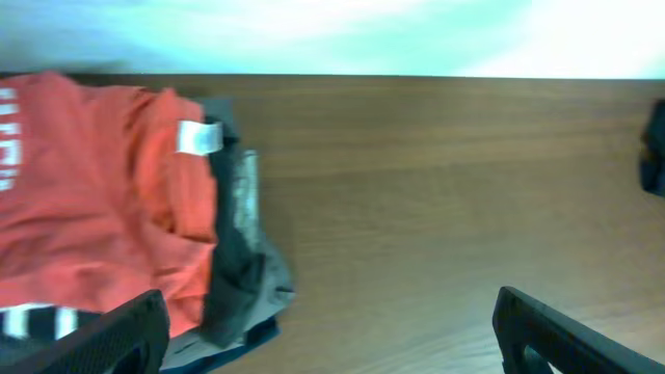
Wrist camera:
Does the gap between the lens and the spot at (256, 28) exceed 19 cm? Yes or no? yes
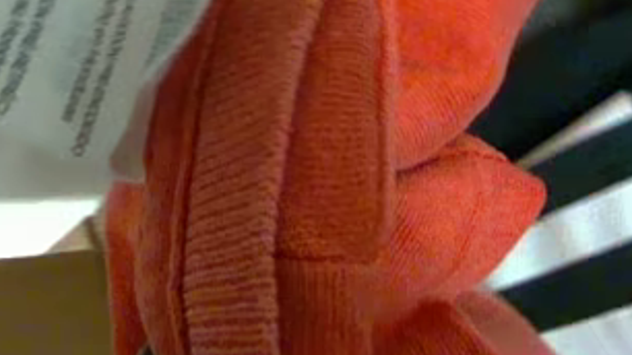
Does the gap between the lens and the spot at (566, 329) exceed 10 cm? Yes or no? yes
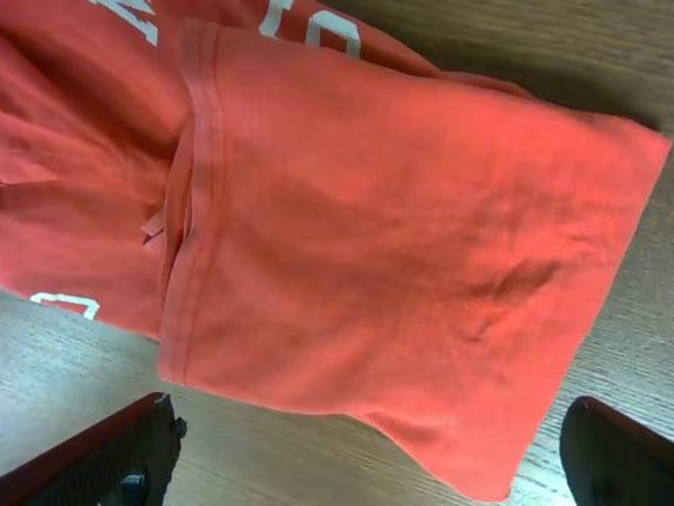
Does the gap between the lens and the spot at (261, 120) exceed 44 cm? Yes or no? no
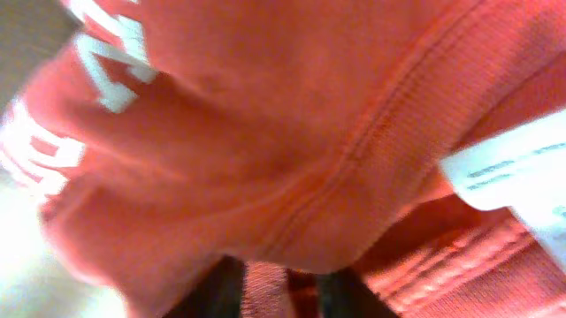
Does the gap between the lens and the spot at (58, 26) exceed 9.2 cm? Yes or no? yes
